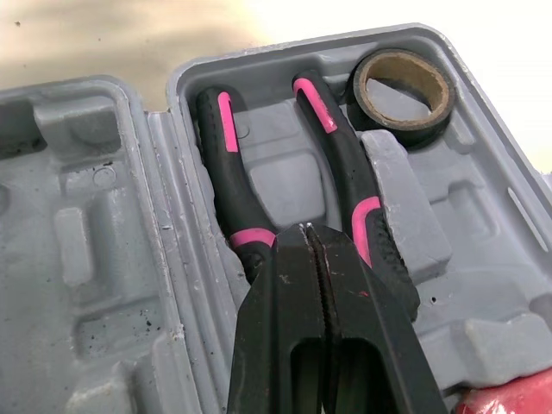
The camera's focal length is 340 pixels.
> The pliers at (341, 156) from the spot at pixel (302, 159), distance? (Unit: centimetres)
Somewhere around 1.5 centimetres.
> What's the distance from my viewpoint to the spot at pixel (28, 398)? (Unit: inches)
Close to 3.6 inches.
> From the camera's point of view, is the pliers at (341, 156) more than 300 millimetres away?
no
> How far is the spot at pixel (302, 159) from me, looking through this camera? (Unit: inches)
5.0 inches from the camera.
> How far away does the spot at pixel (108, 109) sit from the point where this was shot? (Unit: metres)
About 0.118 metres.
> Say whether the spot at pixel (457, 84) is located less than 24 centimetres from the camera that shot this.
yes
